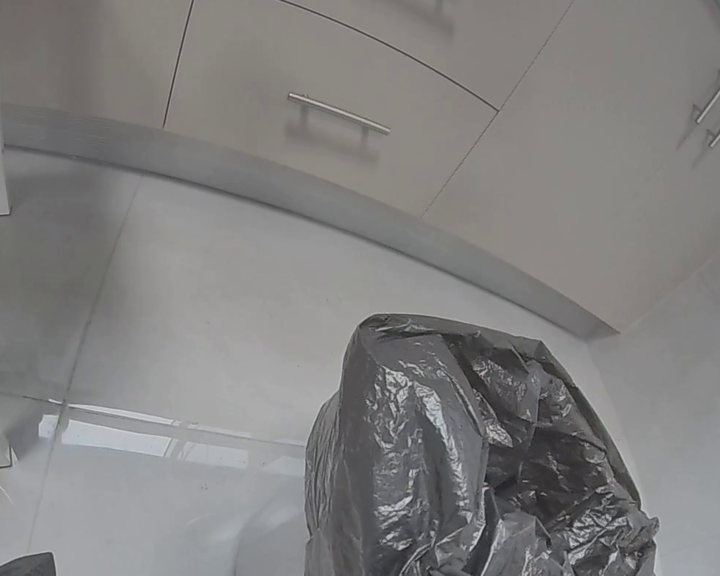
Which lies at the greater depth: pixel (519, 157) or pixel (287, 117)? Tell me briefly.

From the camera's viewpoint, the farther of pixel (519, 157) and pixel (287, 117) is pixel (519, 157).

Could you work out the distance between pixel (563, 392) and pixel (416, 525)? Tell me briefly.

The direct distance between pixel (563, 392) and pixel (416, 525) works out to 0.207 metres.

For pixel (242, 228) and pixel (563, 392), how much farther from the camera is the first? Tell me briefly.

Seen from the camera, pixel (242, 228) lies further off than pixel (563, 392) by about 0.367 metres.

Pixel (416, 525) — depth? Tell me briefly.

Pixel (416, 525) lies at roughly 0.091 metres from the camera.

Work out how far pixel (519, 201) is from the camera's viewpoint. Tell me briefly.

Relative to the camera, pixel (519, 201) sits at a depth of 0.727 metres.

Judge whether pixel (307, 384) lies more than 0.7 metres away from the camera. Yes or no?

no

